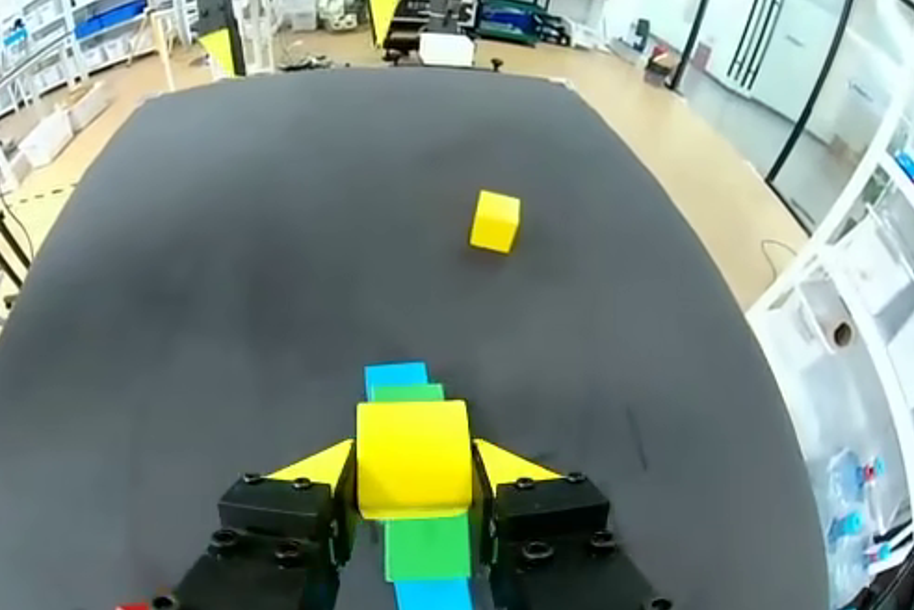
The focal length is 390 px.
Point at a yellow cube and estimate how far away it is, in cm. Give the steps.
Location: (496, 214)
Edge pixels: (490, 248), (502, 195)
Apparent span = sqrt((502 - 490)^2 + (248 - 195)^2) = 54 px
Actual span ≈ 4.0 cm
Distance from the camera = focal length * actual span / apparent span = 390 * 4.0 / 54 = 28.9 cm
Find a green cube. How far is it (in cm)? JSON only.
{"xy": [426, 547], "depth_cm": 11.8}
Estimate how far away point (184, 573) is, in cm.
13.7
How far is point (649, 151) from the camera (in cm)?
211.2
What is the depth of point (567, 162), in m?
0.385
